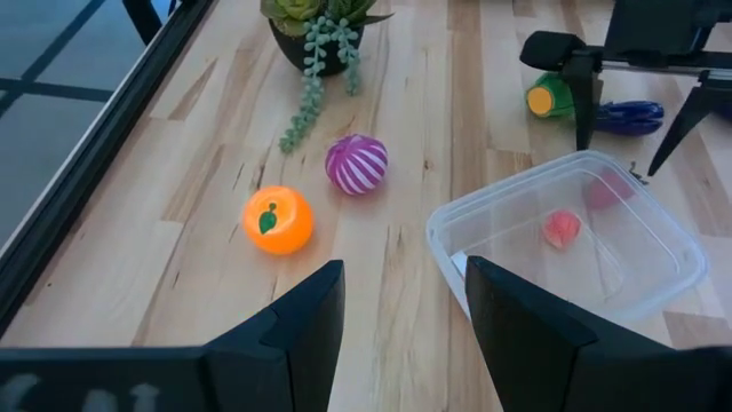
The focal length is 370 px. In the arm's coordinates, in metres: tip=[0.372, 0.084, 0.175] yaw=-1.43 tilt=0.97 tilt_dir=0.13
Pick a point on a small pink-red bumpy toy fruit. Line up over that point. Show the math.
Small pink-red bumpy toy fruit: pixel (563, 223)
Spot straight below the gripper: (383, 388)
Offset right in the picture ≈ 0.151 m
Offset up in the picture ≈ 0.120 m
Picture right, in the arm's axes = (cos(yaw), sin(yaw)) = (cos(-1.43), sin(-1.43)) = (0.140, -0.990)
Picture up, in the arm's axes = (-sin(yaw), cos(yaw)) = (0.990, 0.140)
Move = offset right × picture right + offset up × picture up = 0.151 × (0.140, -0.990) + 0.120 × (0.990, 0.140) = (0.140, -0.133) m
Target = tip + move = (0.372, 0.084) + (0.140, -0.133) = (0.512, -0.049) m
Distance to move = √(0.140² + (-0.133)²) = 0.193 m
Lined up already (within 0.02 m)? 0.193 ≥ 0.02, so no
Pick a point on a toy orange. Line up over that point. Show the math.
Toy orange: pixel (278, 213)
Spot straight below the gripper: (383, 388)
Offset right in the picture ≈ -0.076 m
Offset up in the picture ≈ 0.111 m
Picture right, in the arm's axes = (cos(yaw), sin(yaw)) = (cos(-1.43), sin(-1.43)) = (0.140, -0.990)
Picture up, in the arm's axes = (-sin(yaw), cos(yaw)) = (0.990, 0.140)
Move = offset right × picture right + offset up × picture up = -0.076 × (0.140, -0.990) + 0.111 × (0.990, 0.140) = (0.099, 0.091) m
Target = tip + move = (0.372, 0.084) + (0.099, 0.091) = (0.471, 0.175) m
Distance to move = √(0.099² + 0.091²) = 0.134 m
Lined up already (within 0.02 m)? 0.134 ≥ 0.02, so no
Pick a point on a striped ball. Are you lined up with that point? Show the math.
Striped ball: pixel (357, 161)
Spot straight below the gripper: (383, 388)
Offset right in the picture ≈ -0.019 m
Offset up in the picture ≈ 0.161 m
Picture right, in the arm's axes = (cos(yaw), sin(yaw)) = (cos(-1.43), sin(-1.43)) = (0.140, -0.990)
Picture up, in the arm's axes = (-sin(yaw), cos(yaw)) = (0.990, 0.140)
Move = offset right × picture right + offset up × picture up = -0.019 × (0.140, -0.990) + 0.161 × (0.990, 0.140) = (0.157, 0.041) m
Target = tip + move = (0.372, 0.084) + (0.157, 0.041) = (0.529, 0.125) m
Distance to move = √(0.157² + 0.041²) = 0.162 m
Lined up (within 0.02 m)? 0.162 ≥ 0.02, so no
